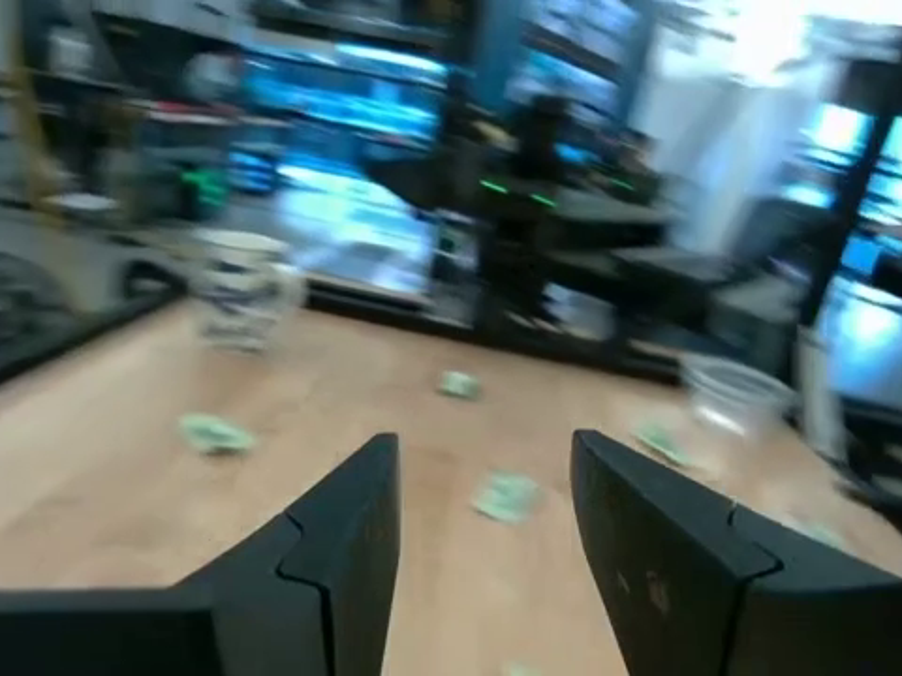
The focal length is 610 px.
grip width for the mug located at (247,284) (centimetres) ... 10.8
